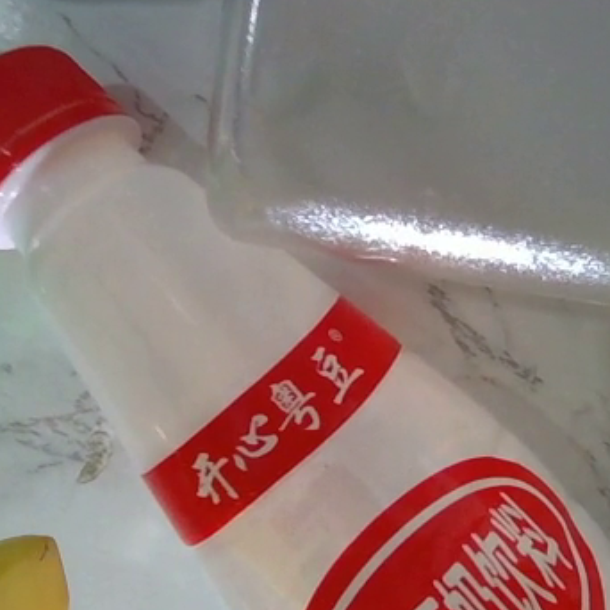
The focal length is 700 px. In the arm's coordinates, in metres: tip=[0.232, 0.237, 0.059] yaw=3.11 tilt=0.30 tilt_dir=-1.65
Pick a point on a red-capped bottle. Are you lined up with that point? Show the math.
Red-capped bottle: at (314, 462)
Going straight down, the gripper lands at: (353, 578)
Gap right in the image ≈ -0.005 m
Gap up in the image ≈ 0.015 m
Image right, in the arm's axes = (cos(yaw), sin(yaw)) = (cos(3.11), sin(3.11)) = (-1.000, 0.032)
Image up, in the arm's axes = (-sin(yaw), cos(yaw)) = (-0.032, -1.000)
Move = gap right × image right + gap up × image up = -0.005 × (-1.000, 0.032) + 0.015 × (-0.032, -1.000) = (0.005, -0.015) m
Goal = tip + move = (0.232, 0.237) + (0.005, -0.015) = (0.237, 0.222) m
Length of the move = √(0.005² + (-0.015)²) = 0.016 m
Lined up (within 0.02 m)? 0.016 < 0.02, so yes
